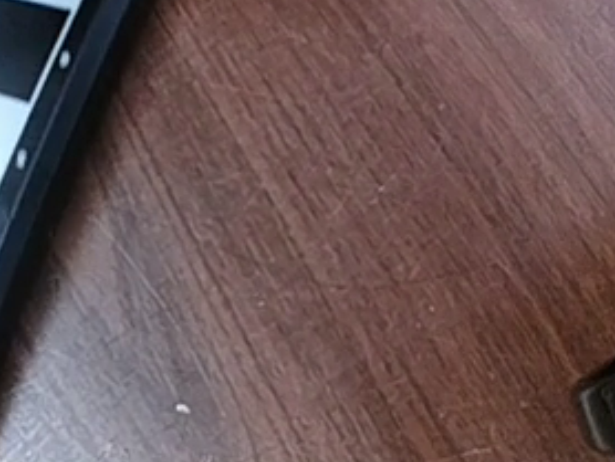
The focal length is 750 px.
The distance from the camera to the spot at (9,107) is 0.203 m.
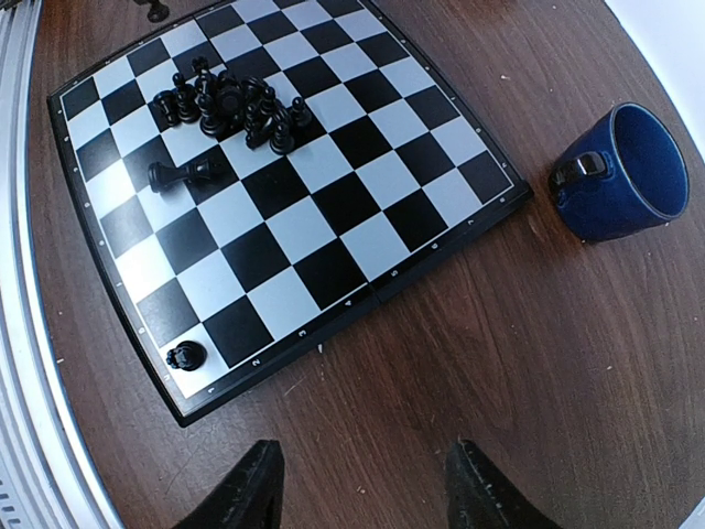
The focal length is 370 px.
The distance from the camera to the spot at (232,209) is 0.216 m.
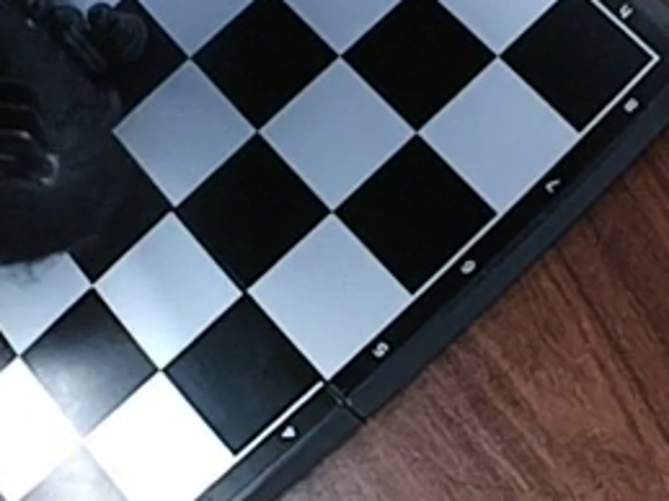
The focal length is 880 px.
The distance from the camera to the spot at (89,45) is 0.242 m.
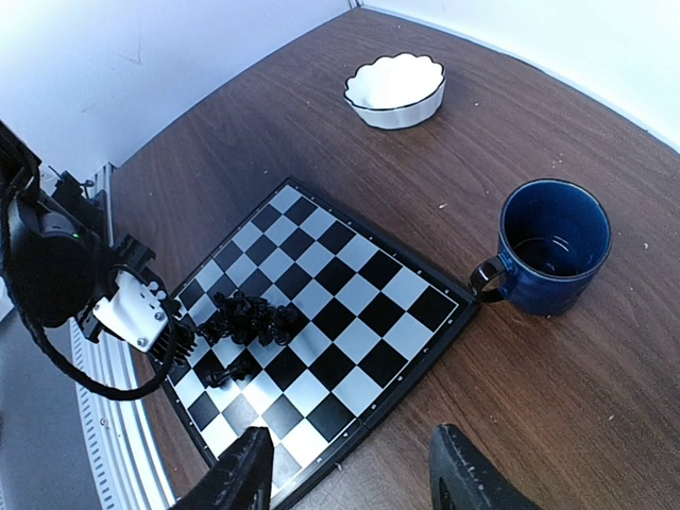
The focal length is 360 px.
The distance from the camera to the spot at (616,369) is 0.235 m.
